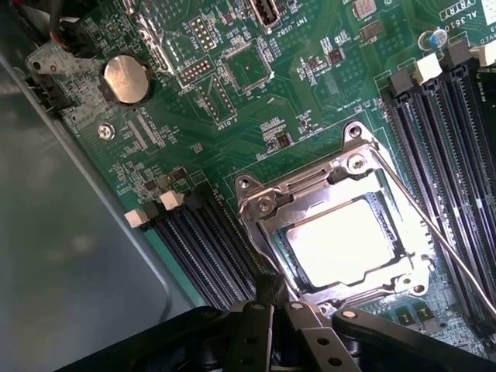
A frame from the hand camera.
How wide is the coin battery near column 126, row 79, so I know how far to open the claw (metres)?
About 0.018 metres

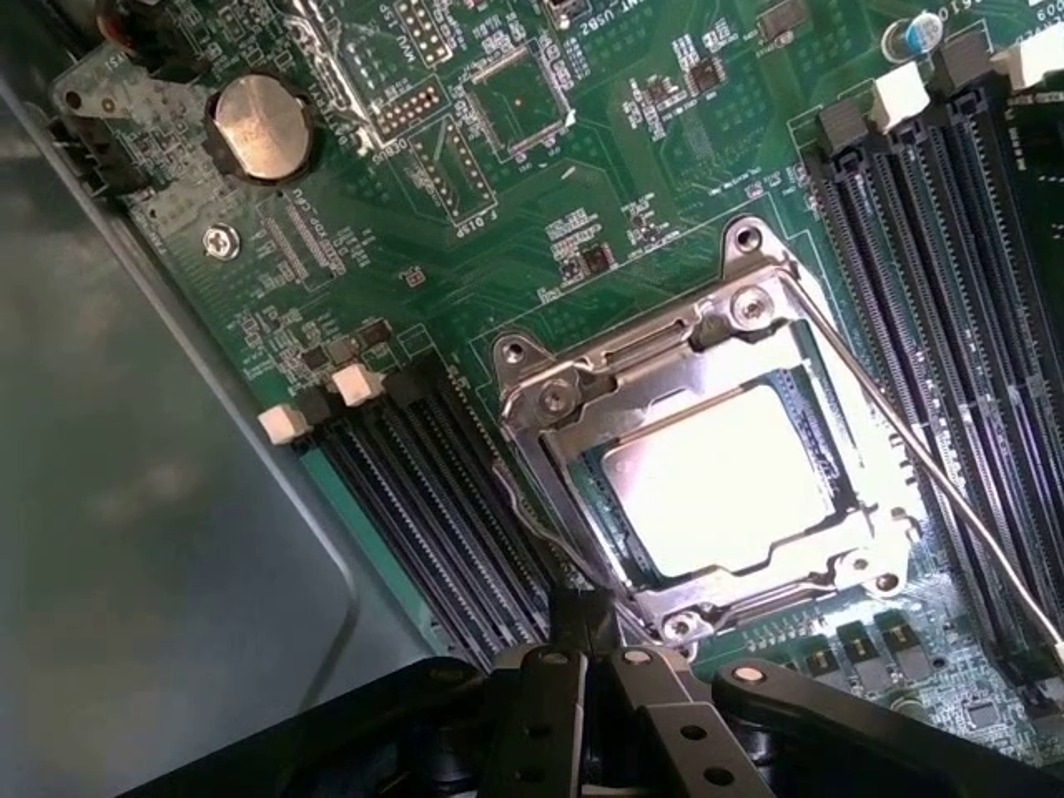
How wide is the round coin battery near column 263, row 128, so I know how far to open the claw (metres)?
About 0.019 metres

